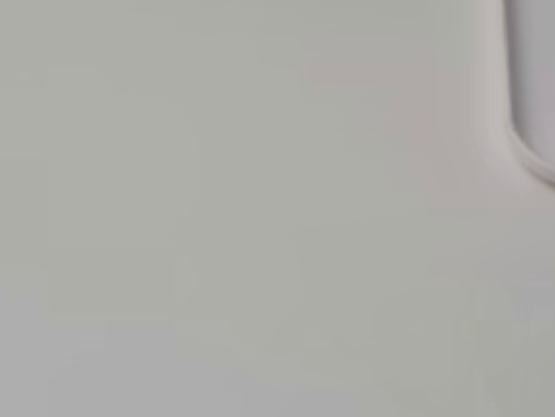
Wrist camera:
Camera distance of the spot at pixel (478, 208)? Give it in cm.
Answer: 52.6 cm
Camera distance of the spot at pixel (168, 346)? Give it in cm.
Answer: 45.3 cm
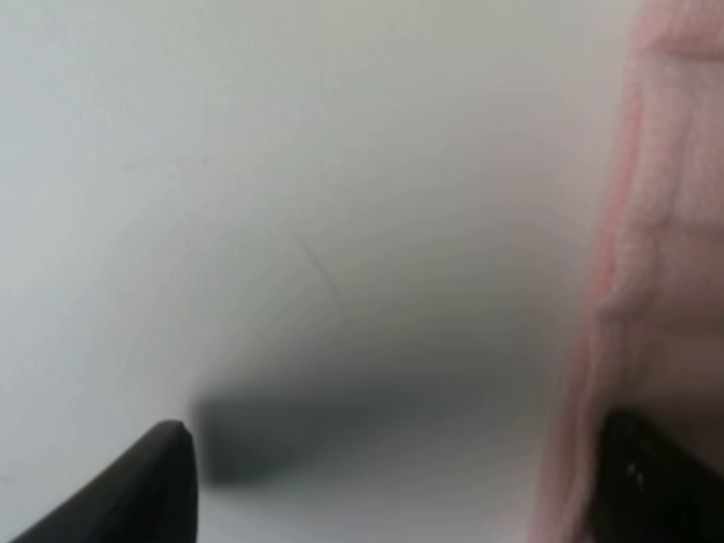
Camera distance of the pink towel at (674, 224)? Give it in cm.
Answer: 10.5 cm
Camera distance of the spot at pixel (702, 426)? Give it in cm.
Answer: 11.5 cm
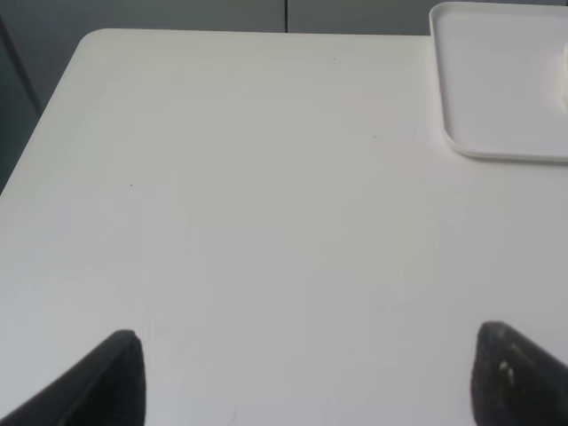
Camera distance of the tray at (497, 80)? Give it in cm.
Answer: 59.9 cm
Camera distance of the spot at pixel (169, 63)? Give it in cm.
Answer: 61.4 cm
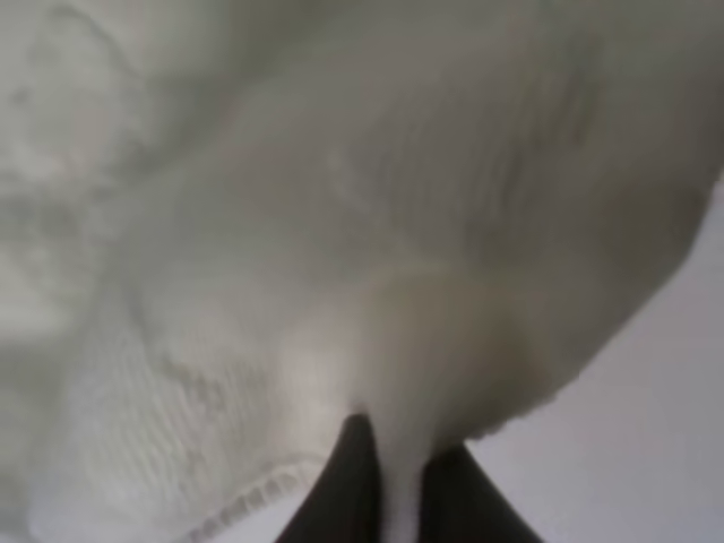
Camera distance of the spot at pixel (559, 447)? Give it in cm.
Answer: 15.8 cm
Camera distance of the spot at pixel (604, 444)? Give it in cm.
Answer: 15.6 cm
